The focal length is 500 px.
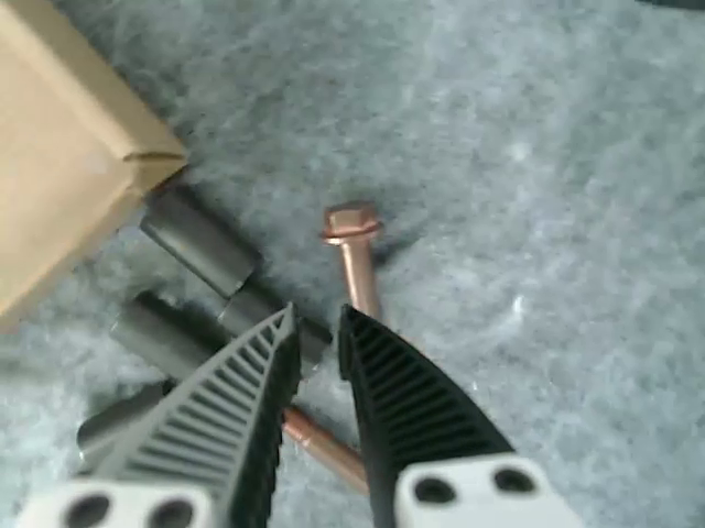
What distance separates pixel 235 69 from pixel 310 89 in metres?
0.021

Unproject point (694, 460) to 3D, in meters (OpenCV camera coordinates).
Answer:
(0.114, 0.064, 0.166)

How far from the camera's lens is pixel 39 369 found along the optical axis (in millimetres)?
166

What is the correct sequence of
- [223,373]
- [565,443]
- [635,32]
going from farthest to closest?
[565,443]
[635,32]
[223,373]

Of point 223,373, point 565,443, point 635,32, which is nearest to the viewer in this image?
point 223,373

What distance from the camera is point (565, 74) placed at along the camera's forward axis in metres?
0.135

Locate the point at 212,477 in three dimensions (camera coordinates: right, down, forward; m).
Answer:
(-0.022, 0.033, 0.078)

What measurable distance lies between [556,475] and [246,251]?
0.420 feet

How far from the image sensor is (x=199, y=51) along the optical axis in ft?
0.446

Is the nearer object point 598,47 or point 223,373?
point 223,373

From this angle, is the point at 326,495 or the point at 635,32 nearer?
the point at 635,32

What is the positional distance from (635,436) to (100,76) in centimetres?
19.3

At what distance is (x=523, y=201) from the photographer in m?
0.144

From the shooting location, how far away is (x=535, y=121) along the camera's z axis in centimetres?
13.8

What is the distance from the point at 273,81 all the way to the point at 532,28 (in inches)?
2.78

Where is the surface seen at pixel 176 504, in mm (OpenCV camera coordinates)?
(-25, 34, 71)

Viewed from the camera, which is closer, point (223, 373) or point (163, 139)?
point (223, 373)

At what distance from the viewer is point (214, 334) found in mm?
160

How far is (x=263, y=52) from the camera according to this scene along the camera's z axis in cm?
13.6

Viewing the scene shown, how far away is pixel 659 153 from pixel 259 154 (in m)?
0.112

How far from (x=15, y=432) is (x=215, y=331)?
84mm

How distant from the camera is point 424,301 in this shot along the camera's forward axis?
15.4 centimetres

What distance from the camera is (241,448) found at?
0.083 metres
